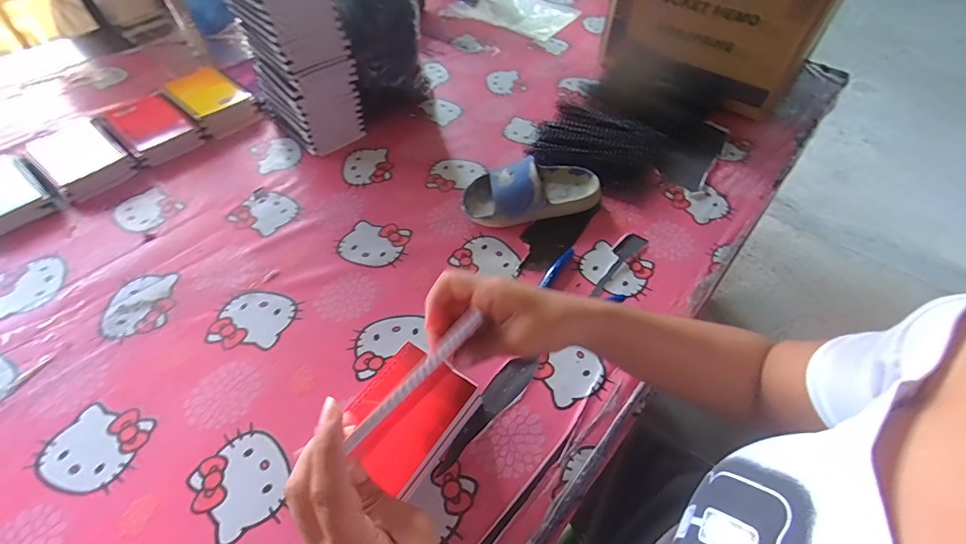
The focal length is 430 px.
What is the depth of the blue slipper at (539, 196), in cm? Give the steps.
Opposite edges: (462, 203), (598, 178)
Actual span across the view ≈ 17.8 cm
Apparent span = √((598 - 462)² + (203 - 178)²) = 138 px
Distance = focal length · actual span / apparent span = 430 · 17.8 / 138 = 55.5 cm
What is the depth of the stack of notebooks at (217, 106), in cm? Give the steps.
Opposite edges: (163, 86), (260, 115)
Actual span across the view ≈ 16.3 cm
Apparent span = √((260 - 163)² + (115 - 86)²) = 101 px
Distance = focal length · actual span / apparent span = 430 · 16.3 / 101 = 69.4 cm
